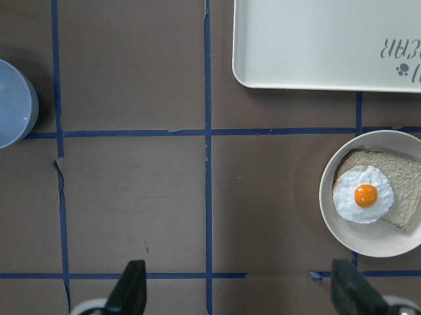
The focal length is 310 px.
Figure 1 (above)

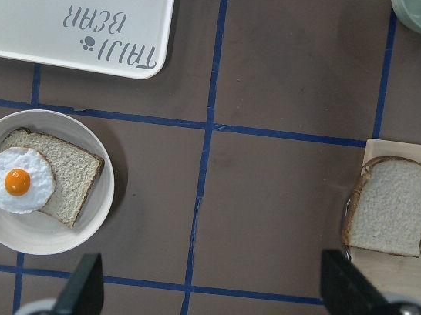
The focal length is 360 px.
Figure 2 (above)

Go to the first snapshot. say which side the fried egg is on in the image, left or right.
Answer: right
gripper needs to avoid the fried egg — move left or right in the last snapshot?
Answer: right
